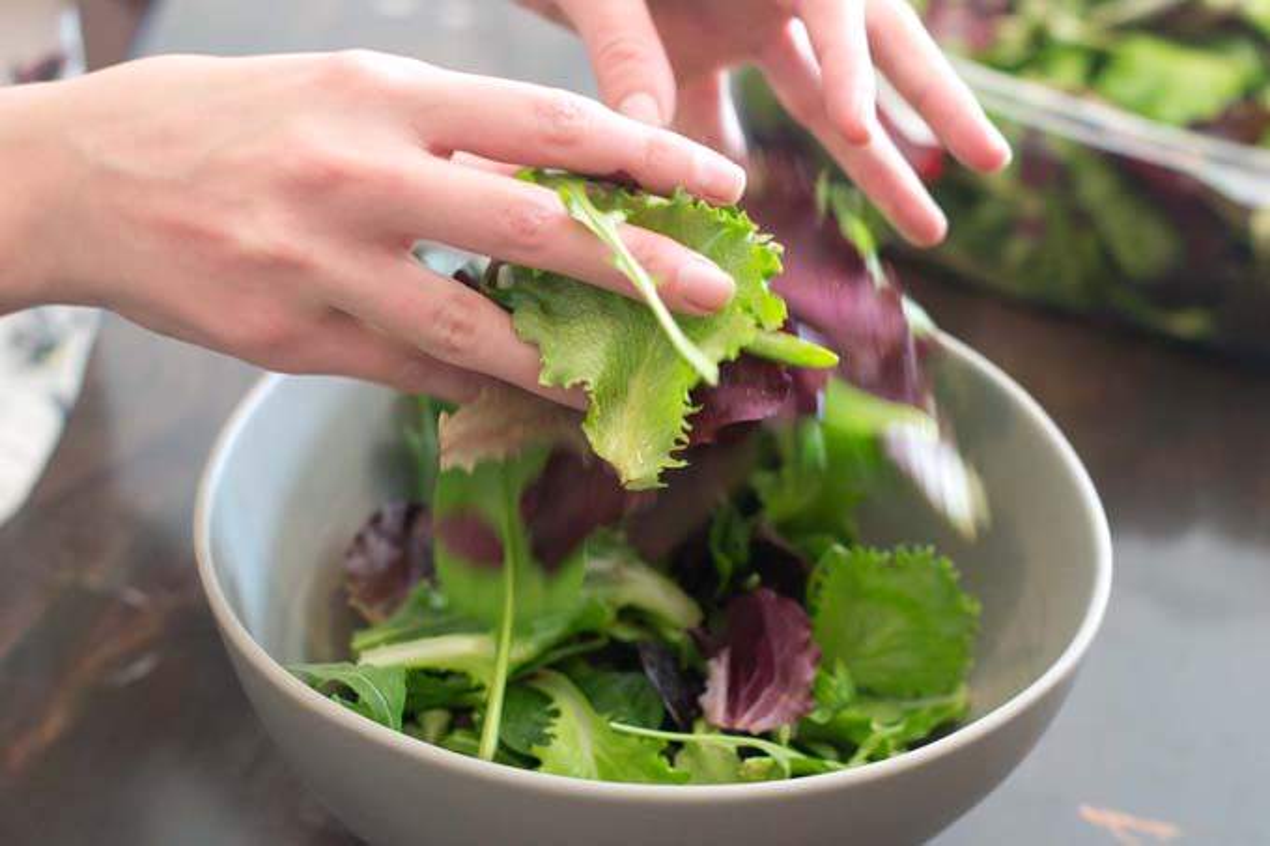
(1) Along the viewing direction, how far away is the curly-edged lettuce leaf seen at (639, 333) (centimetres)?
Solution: Somewhere near 49.8 cm.
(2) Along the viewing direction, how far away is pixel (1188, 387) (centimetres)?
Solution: Somewhere near 75.3 cm.
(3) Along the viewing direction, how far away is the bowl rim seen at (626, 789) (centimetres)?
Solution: Somewhere near 47.7 cm.
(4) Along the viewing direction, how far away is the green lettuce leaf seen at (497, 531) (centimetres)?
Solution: Somewhere near 54.6 cm.
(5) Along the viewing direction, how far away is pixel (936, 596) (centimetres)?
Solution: Somewhere near 57.5 cm.
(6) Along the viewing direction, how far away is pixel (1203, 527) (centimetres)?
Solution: Somewhere near 69.4 cm.
